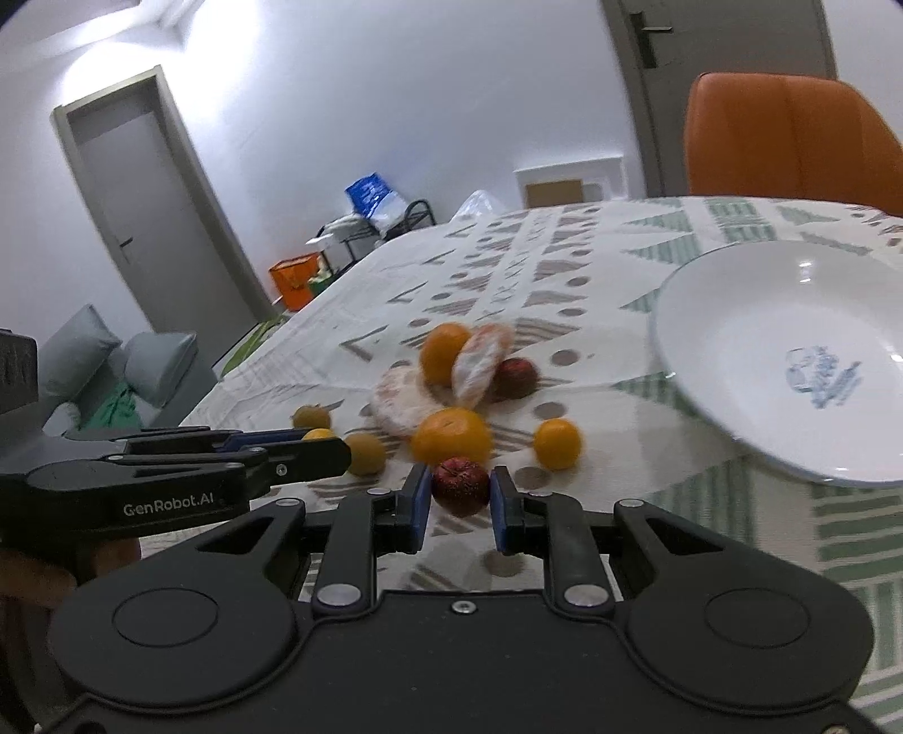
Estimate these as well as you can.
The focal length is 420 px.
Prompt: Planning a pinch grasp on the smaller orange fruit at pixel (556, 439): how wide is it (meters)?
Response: Approximately 0.023 m.

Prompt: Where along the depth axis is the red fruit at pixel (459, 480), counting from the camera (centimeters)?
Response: Approximately 12.4 cm.

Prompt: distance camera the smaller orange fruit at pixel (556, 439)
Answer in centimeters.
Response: Approximately 19.1 cm.

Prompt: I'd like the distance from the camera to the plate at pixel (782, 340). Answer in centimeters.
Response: Approximately 20.0 cm.

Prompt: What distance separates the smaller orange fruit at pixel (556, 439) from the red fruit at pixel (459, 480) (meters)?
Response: Approximately 0.080 m.

